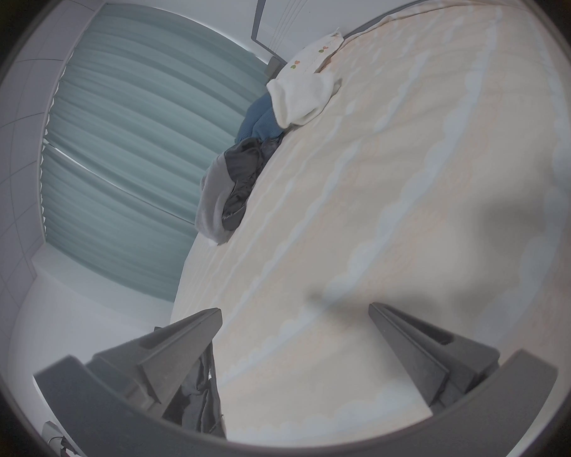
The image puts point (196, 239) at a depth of 1186 millimetres.
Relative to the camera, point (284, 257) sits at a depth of 169 millimetres.
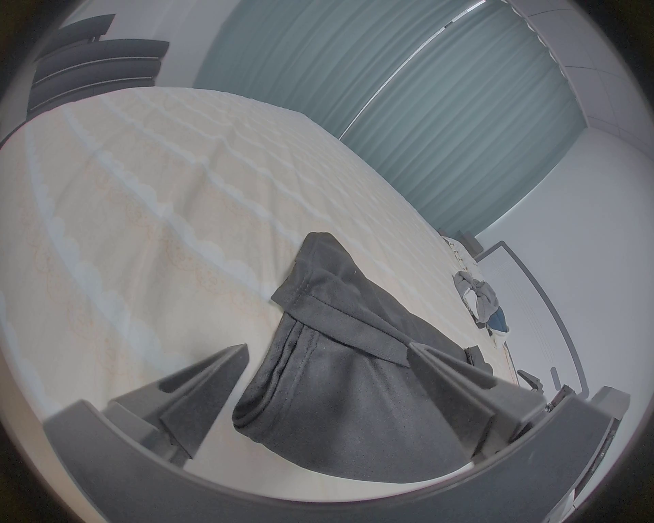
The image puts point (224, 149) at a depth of 201 millimetres.
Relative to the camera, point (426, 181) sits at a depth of 1395 millimetres.
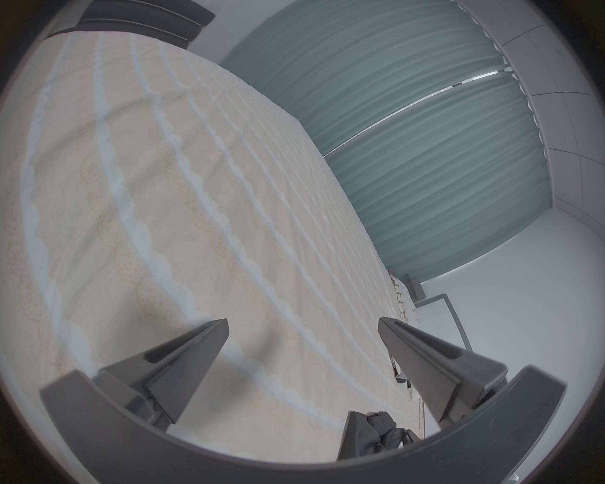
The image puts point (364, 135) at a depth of 1181 millimetres.
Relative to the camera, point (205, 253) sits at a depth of 131 millimetres.
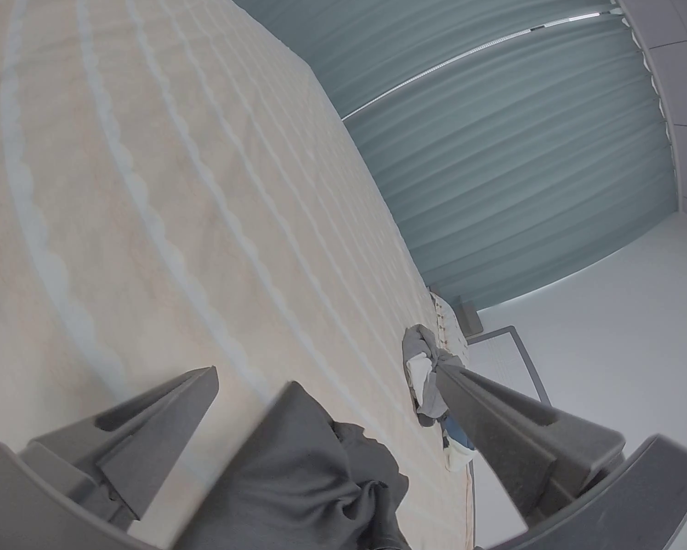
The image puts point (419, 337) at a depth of 591 millimetres.
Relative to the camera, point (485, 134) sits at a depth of 1207 millimetres.
